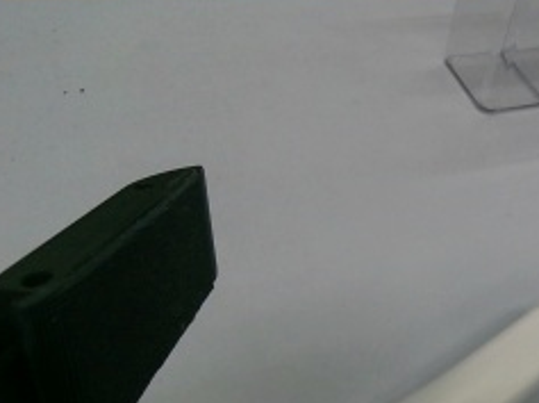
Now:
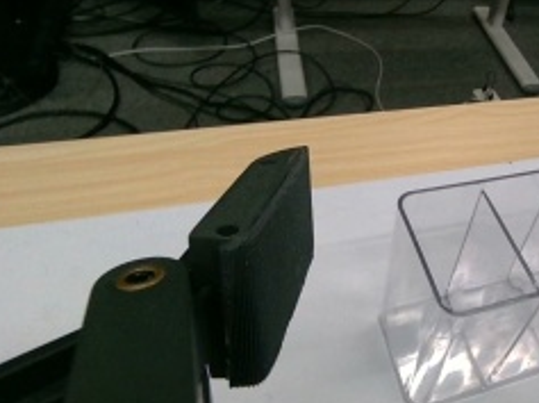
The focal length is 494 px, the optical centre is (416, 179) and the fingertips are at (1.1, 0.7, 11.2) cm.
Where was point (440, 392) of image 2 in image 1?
[508, 100]
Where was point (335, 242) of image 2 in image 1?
[390, 18]
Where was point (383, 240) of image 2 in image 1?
[438, 19]
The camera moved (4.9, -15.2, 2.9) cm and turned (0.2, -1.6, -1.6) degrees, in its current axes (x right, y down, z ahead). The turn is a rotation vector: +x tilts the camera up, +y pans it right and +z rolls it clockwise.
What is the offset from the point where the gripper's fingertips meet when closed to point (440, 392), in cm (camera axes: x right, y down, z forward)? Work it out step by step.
Same point in image 1: (508, 100)
Lens distortion: small
Without the rotation = (508, 100) rotated by (-0.2, 1.6, 1.6) degrees = (524, 104)
Disparity in y = 104 - 392 = -288 px
Pixels from centre = 104 - 179 = -75 px
Depth = (focal length · move down - pixels from centre · move ahead) / disparity = (494 · (-15.2) - (-75) · 2.9) / (-288) = (-7508.8 - (-217.5)) / (-288) = -7291.3 / (-288) = 25.3 cm
Right of the camera = (x - centre x) · depth / focal length = (440 - 416) · 25.3 / 494 = 1.2 cm
Down from the camera = (y - centre y) · depth / focal length = (392 - 179) · 25.3 / 494 = 10.9 cm
Offset = (right, down, depth) - fingertips = (1.2, 10.9, 25.3) - (1.1, 0.7, 11.2) = (0.1, 10.2, 14.1) cm
Would closing now pinch that exact spot? no
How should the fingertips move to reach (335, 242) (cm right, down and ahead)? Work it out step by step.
Same point in image 1: (390, 18)
Lens distortion: small
Without the rotation = (390, 18) rotated by (-0.2, 1.6, 1.6) degrees = (408, 20)
Disparity in y = 20 - 242 = -222 px
Pixels from centre = 20 - 179 = -159 px
Depth = (focal length · move down - pixels from centre · move ahead) / disparity = (494 · (-15.2) - (-159) · 2.9) / (-222) = (-7508.8 - (-461.1)) / (-222) = -7047.7 / (-222) = 31.7 cm
Right of the camera = (x - centre x) · depth / focal length = (335 - 416) · 31.7 / 494 = -5.2 cm
Down from the camera = (y - centre y) · depth / focal length = (242 - 179) · 31.7 / 494 = 4.0 cm
Offset = (right, down, depth) - fingertips = (-5.2, 4.0, 31.7) - (1.1, 0.7, 11.2) = (-6.3, 3.3, 20.5) cm
Would closing now pinch that exact spot? no
